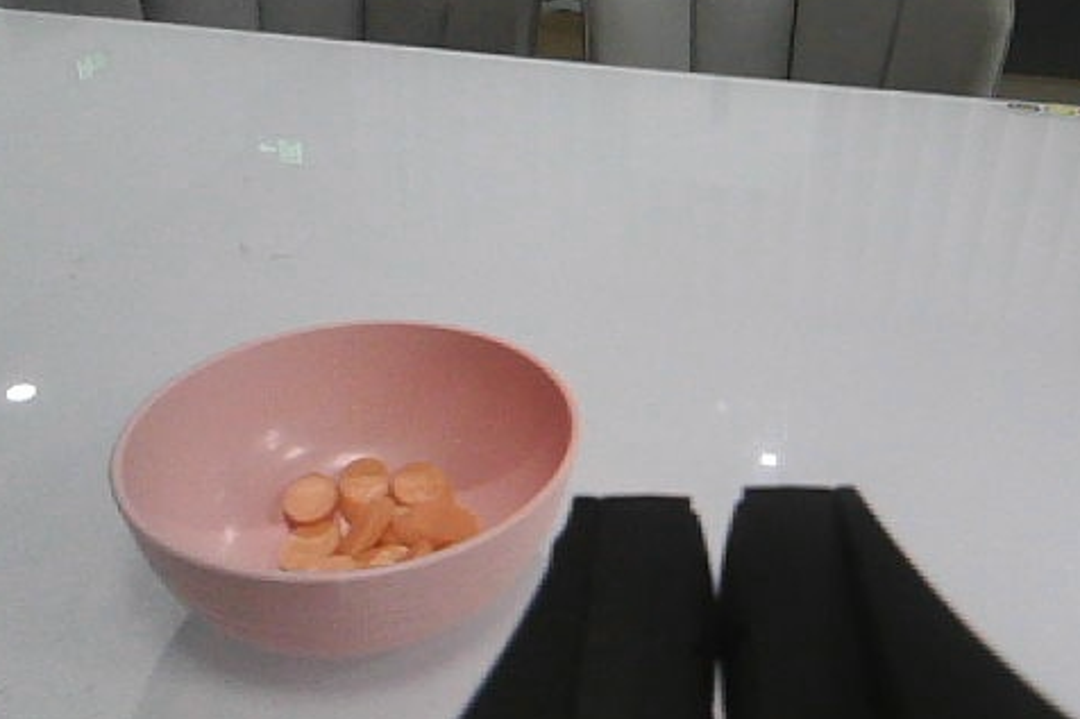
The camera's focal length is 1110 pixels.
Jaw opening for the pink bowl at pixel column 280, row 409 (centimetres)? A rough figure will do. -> Probably around 12 centimetres.
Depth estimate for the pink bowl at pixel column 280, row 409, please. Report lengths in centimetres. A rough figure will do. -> The camera is 38 centimetres from the pink bowl at pixel column 280, row 409.
